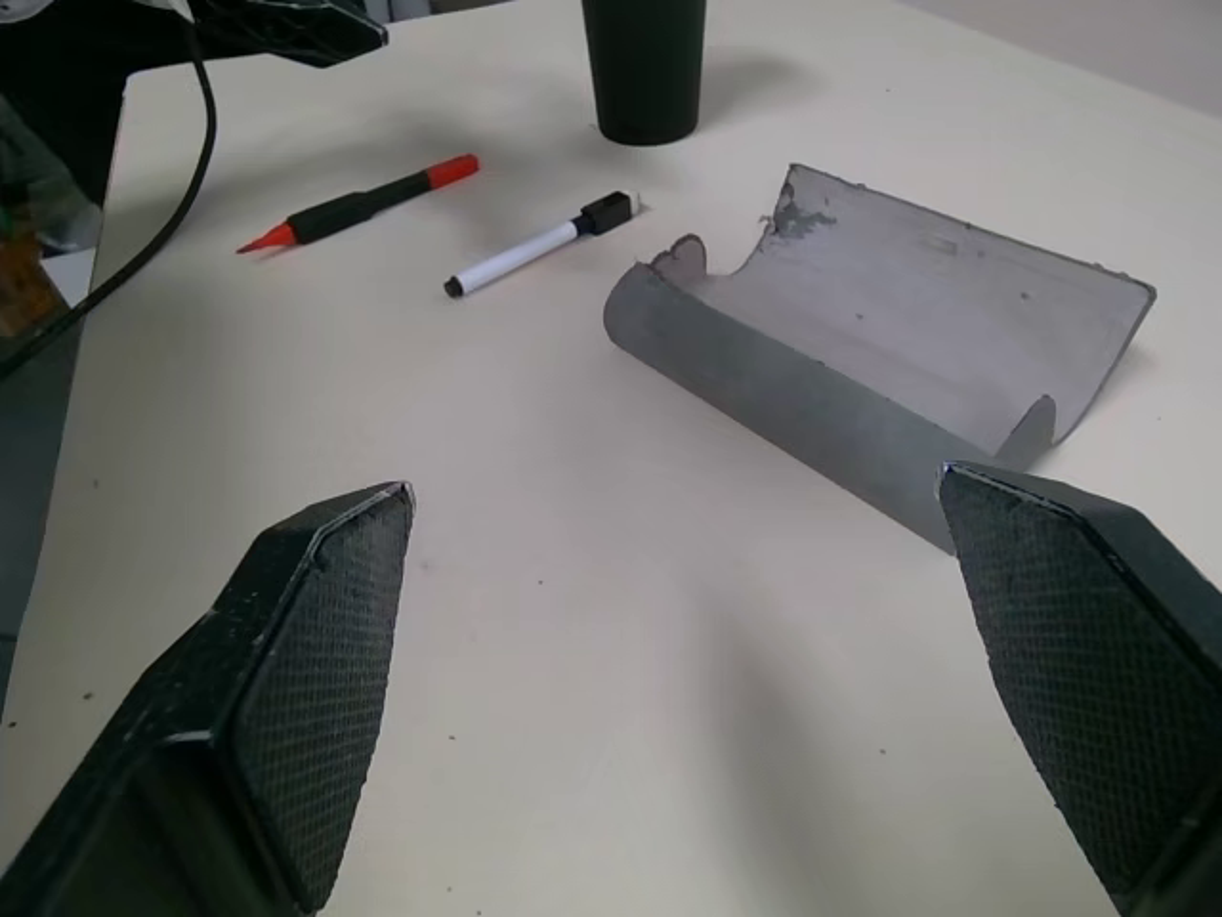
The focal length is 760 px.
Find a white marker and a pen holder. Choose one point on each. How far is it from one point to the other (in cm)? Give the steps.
White marker: pixel (617, 209), depth ≈ 36.4 cm
Pen holder: pixel (646, 42), depth ≈ 39.1 cm
Gap in the image plane ≈ 9.7 cm
Depth gap = 39.1 - 36.4 = 2.7 cm
Distance = sqrt(gap in the image plane^2 + depth gap^2) = sqrt(9.7^2 + 2.7^2) = 10.1 cm
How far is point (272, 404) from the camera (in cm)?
29.3
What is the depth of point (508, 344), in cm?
30.8
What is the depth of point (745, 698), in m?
0.193
